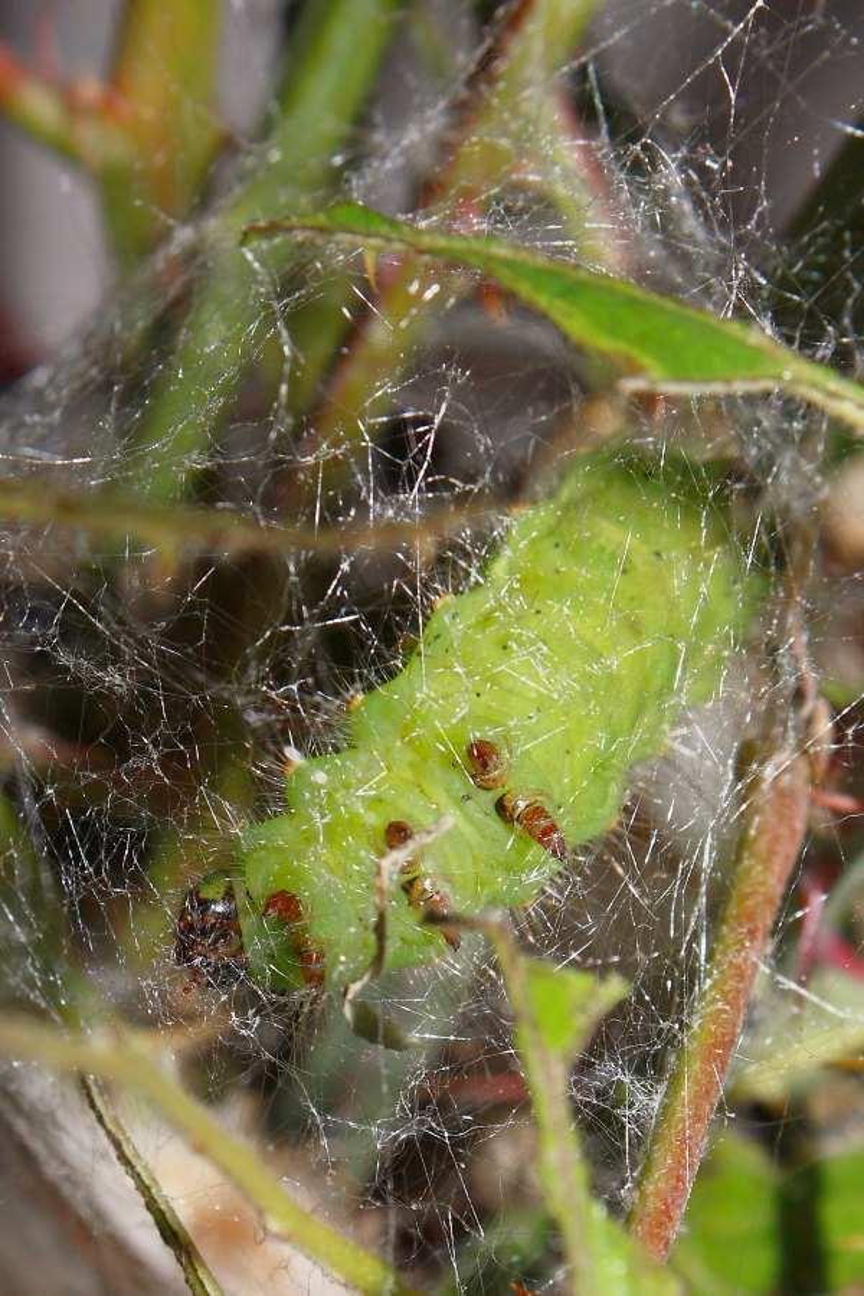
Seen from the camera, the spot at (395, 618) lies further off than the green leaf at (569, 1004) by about five centimetres.
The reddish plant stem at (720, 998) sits thirteen centimetres from the camera.
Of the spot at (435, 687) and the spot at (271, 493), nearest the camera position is the spot at (435, 687).
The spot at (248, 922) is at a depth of twelve centimetres.
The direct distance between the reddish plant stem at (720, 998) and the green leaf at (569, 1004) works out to four centimetres.
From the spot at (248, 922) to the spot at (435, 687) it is two centimetres.
